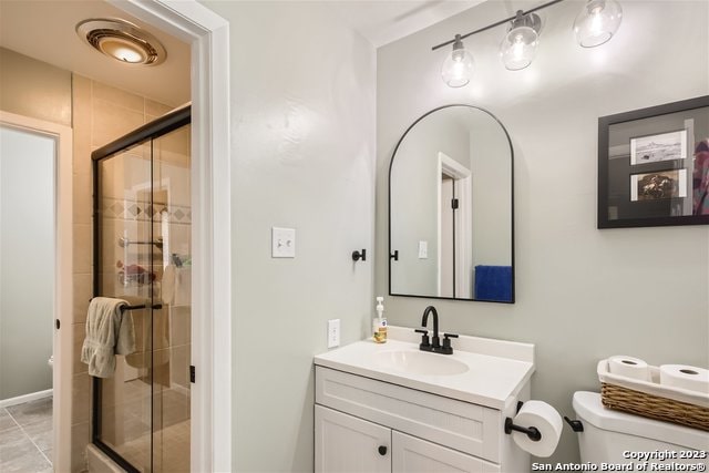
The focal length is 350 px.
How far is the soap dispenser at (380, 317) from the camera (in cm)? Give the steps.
Endpoints: (378, 296), (380, 343)
Actual size: about 24.0 cm
Size in pixels = sqrt((380 - 378)^2 + (343 - 296)^2) = 47 px
Distance = focal length * actual size / size in pixels = 350 * 24.0 / 47 = 178.7 cm
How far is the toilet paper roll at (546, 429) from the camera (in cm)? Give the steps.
Endpoints: (536, 400), (537, 457)
Actual size: about 18.0 cm
Size in pixels = sqrt((537 - 536)^2 + (457 - 400)^2) = 57 px
Distance = focal length * actual size / size in pixels = 350 * 18.0 / 57 = 110.5 cm
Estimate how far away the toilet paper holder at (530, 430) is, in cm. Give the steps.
Endpoints: (518, 401), (539, 440)
Actual size: about 14.0 cm
Size in pixels = sqrt((539 - 518)^2 + (440 - 401)^2) = 44 px
Distance = focal length * actual size / size in pixels = 350 * 14.0 / 44 = 111.4 cm
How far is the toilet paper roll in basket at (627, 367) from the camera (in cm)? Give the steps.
Endpoints: (607, 362), (651, 371)
Actual size: about 14.7 cm
Size in pixels = sqrt((651 - 607)^2 + (371 - 362)^2) = 45 px
Distance = focal length * actual size / size in pixels = 350 * 14.7 / 45 = 114.3 cm
